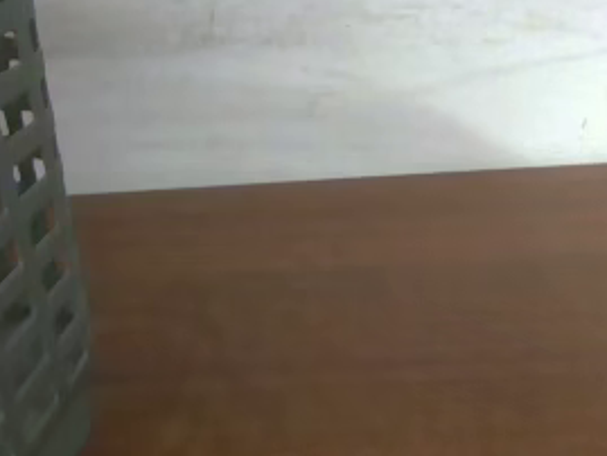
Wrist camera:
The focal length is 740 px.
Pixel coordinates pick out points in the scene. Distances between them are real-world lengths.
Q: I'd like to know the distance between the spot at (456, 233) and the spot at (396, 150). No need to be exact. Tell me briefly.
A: Estimated: 13 centimetres.
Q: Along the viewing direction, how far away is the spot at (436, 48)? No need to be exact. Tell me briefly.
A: Depth: 58 centimetres.
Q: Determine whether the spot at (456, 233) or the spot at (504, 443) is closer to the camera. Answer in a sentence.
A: The closer one is the spot at (504, 443).
